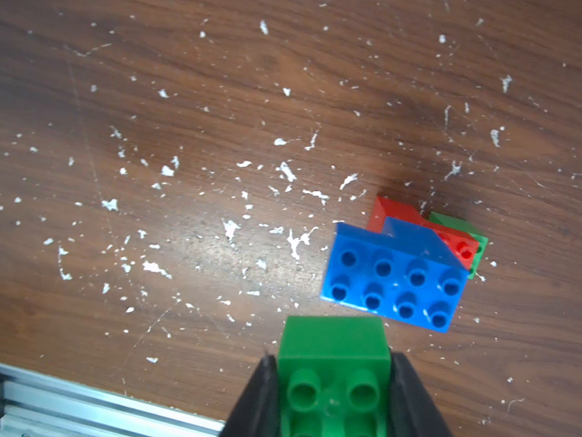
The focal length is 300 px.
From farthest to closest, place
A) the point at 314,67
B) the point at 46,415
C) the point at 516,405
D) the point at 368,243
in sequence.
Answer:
the point at 46,415, the point at 516,405, the point at 314,67, the point at 368,243

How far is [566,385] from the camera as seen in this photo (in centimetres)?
25.6

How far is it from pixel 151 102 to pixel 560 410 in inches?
17.66

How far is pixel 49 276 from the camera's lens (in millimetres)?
308

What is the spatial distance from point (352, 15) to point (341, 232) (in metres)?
0.164

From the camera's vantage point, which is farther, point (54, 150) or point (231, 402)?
point (231, 402)

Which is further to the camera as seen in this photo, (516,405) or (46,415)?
(46,415)

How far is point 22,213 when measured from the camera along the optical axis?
0.966ft

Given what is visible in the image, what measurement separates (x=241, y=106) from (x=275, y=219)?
0.090 m

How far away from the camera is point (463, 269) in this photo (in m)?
0.130

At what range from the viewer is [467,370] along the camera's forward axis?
0.268 metres

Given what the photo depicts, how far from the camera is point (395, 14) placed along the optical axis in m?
0.205

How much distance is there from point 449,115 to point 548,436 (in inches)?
12.11

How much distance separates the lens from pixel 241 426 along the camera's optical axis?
6.9 cm

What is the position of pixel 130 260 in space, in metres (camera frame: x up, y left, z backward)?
(-0.035, 0.143, -0.291)

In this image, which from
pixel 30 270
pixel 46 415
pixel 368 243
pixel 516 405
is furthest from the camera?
pixel 46 415

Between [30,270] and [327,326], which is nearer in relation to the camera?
[327,326]

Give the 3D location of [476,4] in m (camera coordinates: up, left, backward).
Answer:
(0.143, -0.133, -0.194)

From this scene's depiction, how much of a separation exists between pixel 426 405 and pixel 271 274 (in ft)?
0.690

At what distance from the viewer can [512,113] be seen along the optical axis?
0.681 ft

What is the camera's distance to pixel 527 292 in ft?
0.789

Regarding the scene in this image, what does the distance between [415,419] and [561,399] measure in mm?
324

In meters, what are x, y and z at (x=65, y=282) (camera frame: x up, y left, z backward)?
(-0.055, 0.207, -0.308)
